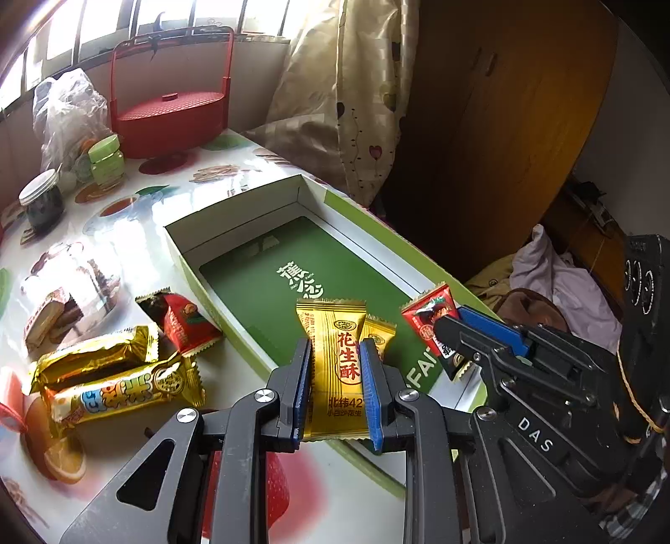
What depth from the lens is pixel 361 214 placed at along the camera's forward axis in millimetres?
221

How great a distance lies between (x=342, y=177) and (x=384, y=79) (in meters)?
0.286

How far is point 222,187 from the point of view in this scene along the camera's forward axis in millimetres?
269

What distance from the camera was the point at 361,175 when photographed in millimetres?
607

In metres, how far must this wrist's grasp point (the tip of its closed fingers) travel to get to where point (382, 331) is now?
0.054

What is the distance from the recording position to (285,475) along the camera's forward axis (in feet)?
0.369

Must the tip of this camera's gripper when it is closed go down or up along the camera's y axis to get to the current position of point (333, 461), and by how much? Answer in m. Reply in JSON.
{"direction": "down", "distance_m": 0.070}

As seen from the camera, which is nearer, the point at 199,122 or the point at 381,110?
the point at 199,122

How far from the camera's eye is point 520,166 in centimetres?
59.1

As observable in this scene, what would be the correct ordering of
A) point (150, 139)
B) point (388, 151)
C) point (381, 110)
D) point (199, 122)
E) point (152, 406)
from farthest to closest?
point (388, 151), point (381, 110), point (199, 122), point (150, 139), point (152, 406)

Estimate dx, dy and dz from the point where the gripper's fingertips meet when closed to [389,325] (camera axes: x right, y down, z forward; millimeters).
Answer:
(40, -3, 46)

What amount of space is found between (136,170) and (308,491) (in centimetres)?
42.7

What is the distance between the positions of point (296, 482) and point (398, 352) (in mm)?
112

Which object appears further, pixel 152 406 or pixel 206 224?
pixel 206 224

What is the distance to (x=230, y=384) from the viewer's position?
0.141m

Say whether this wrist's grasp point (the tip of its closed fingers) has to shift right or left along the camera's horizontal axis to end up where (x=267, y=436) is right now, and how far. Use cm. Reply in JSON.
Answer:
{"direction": "left", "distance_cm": 1.9}

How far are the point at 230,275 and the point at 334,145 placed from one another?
1.671ft

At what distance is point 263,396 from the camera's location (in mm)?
77

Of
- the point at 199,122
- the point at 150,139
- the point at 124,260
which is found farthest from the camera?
the point at 199,122

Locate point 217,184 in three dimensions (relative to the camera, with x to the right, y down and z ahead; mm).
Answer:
(-138, -116, 271)

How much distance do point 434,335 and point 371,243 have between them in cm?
10.4

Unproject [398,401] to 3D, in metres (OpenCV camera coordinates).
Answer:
(0.021, 0.039, 0.075)

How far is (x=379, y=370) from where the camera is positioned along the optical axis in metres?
0.091

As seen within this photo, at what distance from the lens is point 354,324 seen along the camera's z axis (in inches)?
4.68

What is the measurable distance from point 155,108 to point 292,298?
0.404 m

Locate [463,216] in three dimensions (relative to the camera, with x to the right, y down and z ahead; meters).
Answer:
(0.463, -0.228, 0.808)

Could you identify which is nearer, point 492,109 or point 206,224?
point 206,224
